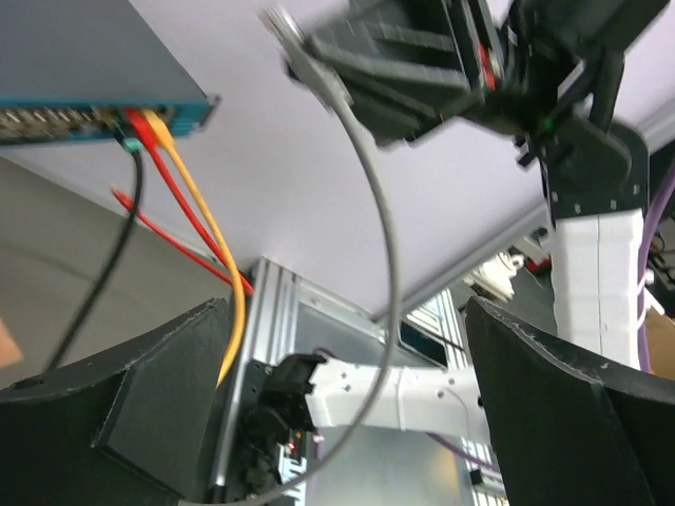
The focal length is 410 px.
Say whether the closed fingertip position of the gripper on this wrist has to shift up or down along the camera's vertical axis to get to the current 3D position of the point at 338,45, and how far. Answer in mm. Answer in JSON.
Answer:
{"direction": "up", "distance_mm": 103}

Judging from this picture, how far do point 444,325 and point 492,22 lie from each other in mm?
964

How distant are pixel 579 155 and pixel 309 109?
38.4cm

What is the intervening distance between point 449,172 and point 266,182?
28.7cm

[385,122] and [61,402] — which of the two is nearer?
[61,402]

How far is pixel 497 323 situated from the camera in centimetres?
11.6

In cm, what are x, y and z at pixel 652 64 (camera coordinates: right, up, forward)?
(41.4, 25.3, 54.5)

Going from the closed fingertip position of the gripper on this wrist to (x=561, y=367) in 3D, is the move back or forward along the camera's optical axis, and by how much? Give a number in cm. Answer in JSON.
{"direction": "back", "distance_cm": 6.6}

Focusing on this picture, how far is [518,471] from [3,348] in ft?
1.685

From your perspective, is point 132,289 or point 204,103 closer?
point 204,103

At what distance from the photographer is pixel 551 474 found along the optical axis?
0.085 metres

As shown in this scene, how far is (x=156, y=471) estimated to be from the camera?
0.307ft

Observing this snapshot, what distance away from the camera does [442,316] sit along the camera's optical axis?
3.678ft

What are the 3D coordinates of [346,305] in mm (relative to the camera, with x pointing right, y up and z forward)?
(7, -107, 857)

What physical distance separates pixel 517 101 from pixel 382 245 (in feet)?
1.633

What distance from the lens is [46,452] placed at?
2.39 inches

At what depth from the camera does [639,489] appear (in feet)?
0.206

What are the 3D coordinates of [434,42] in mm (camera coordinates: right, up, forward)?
(44, 101, 196)

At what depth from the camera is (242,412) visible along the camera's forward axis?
0.563 meters

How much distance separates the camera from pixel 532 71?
258mm

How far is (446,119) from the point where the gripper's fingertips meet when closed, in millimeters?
118

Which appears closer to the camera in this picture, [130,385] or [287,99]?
[130,385]

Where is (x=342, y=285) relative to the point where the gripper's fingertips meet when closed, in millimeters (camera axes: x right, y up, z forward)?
(-2, -44, 676)

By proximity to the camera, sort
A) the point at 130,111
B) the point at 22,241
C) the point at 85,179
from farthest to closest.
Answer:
1. the point at 85,179
2. the point at 22,241
3. the point at 130,111

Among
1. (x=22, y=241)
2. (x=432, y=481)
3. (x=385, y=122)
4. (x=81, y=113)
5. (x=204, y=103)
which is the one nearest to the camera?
(x=385, y=122)

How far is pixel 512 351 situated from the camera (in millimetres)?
105

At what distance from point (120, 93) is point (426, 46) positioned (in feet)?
0.743
